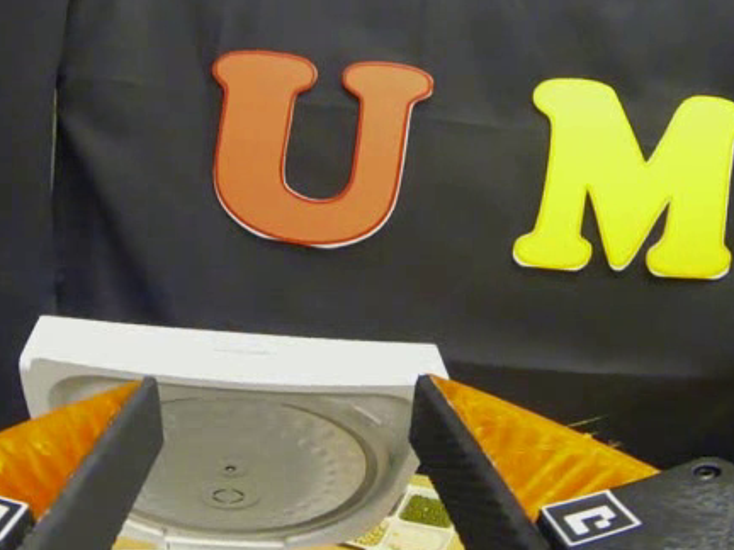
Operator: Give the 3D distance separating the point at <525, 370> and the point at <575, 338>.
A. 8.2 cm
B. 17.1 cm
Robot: A
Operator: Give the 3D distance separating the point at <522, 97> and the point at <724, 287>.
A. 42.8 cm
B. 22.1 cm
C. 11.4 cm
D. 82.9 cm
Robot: A
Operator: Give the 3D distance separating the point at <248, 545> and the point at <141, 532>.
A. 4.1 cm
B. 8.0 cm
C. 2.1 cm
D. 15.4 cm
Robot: B
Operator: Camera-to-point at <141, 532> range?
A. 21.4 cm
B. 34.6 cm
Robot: B
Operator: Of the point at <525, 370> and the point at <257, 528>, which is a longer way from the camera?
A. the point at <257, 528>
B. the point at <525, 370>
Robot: B
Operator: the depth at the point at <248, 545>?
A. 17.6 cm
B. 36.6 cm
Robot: B
